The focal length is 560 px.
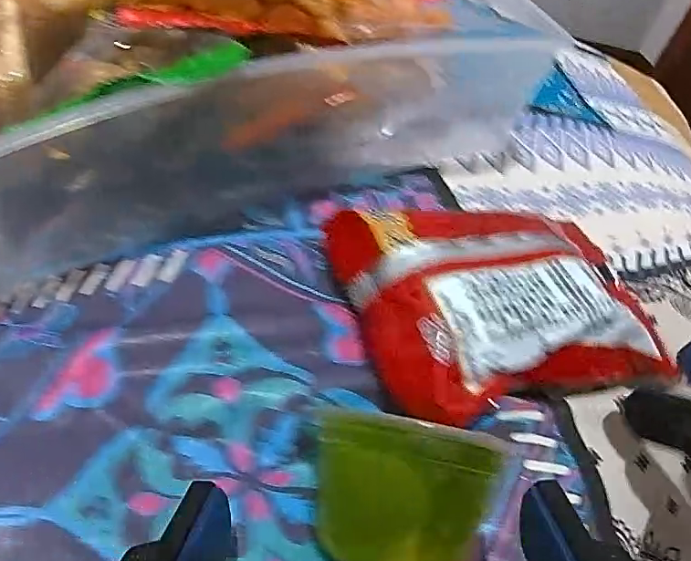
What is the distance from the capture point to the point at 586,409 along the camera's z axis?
0.18 meters

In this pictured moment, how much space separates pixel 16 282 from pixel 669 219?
308 millimetres

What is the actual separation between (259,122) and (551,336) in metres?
0.12

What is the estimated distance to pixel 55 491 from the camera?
0.14m

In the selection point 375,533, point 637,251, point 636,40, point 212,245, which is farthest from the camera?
point 636,40

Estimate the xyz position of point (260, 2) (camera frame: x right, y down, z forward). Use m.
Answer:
(-0.029, -0.093, 0.169)

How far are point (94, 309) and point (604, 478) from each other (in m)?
0.18

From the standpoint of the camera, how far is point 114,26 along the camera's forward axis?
163 mm

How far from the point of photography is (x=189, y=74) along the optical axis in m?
0.15

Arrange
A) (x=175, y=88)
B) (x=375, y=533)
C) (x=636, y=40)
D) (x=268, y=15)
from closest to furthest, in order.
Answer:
1. (x=375, y=533)
2. (x=175, y=88)
3. (x=268, y=15)
4. (x=636, y=40)

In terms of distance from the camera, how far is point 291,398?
16.8 cm

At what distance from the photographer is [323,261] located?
209 millimetres

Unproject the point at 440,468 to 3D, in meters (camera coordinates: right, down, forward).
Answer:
(0.022, 0.044, 0.125)

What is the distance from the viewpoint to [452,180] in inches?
10.11

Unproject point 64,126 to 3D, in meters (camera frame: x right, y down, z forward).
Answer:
(-0.078, -0.045, 0.139)

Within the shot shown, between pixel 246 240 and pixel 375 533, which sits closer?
pixel 375 533

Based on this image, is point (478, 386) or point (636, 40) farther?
point (636, 40)

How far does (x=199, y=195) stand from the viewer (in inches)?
7.83

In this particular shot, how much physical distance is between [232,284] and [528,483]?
121 mm

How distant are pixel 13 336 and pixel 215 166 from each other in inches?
3.66

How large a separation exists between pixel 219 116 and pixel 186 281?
0.198ft

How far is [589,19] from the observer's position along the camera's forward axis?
68.24 inches

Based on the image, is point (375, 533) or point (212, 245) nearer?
point (375, 533)
